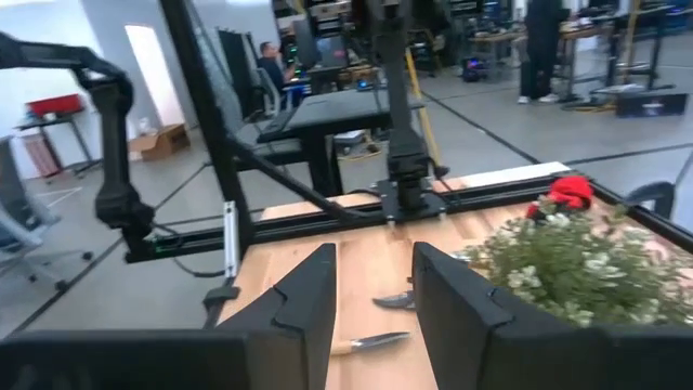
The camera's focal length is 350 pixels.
Prompt: how much do we shift the wrist sideways to center the fingers on the wooden tool handle located at (342, 348)
In inches, please. Tell me briefly.
Response: Estimate: 0.5 in to the left.

Prompt: For this image, determine the depth of the wooden tool handle located at (342, 348). In inches, please. Answer in a sentence.
Response: I'd say 18.0 in.

